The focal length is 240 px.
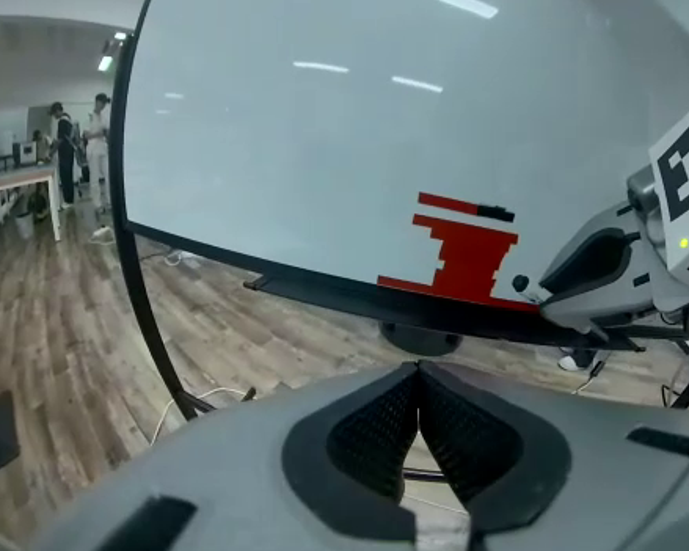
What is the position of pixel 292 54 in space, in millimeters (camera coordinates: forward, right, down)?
(183, -66, -214)

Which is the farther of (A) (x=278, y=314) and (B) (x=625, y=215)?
(A) (x=278, y=314)

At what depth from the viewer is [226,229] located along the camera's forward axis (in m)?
0.290

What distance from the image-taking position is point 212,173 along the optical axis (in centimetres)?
26.5

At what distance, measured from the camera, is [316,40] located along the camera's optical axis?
0.559ft

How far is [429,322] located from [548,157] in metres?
0.195

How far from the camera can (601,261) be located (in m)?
0.126

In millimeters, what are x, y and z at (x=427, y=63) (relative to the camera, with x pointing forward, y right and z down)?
(149, 62, -185)

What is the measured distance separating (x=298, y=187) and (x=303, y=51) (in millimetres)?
139

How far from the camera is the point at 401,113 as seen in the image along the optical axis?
176mm

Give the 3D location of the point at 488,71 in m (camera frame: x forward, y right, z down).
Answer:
(0.134, 0.115, -0.177)

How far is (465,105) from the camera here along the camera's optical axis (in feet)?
0.506

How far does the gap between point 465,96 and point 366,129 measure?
9.5cm

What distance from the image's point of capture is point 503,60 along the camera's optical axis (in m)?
0.124

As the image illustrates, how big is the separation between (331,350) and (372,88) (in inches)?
46.76

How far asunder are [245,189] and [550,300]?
32.5 cm

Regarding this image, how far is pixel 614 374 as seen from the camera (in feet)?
2.227

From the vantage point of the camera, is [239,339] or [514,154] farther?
[239,339]

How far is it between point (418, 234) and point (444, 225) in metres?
0.027

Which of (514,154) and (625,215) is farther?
(514,154)

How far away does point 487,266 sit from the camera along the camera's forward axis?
0.205m

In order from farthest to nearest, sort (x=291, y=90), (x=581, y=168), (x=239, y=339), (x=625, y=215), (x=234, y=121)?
(x=239, y=339), (x=234, y=121), (x=291, y=90), (x=581, y=168), (x=625, y=215)

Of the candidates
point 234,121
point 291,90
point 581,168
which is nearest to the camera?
point 581,168
